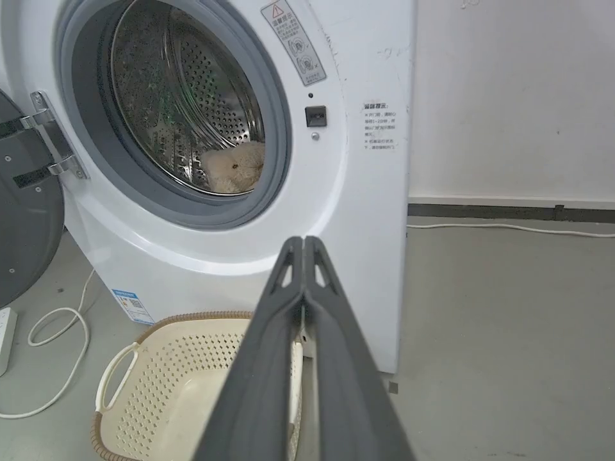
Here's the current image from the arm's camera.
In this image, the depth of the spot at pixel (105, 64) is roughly 438 mm.
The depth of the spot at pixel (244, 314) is 555 mm.
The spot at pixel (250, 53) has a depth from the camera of 316 mm.
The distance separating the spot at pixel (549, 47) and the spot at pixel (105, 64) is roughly 849 mm.
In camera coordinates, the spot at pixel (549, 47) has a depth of 655 mm.
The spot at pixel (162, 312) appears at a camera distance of 659 mm.
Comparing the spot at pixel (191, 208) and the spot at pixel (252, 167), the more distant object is the spot at pixel (252, 167).
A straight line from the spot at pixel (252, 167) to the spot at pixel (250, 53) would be 314 mm long.
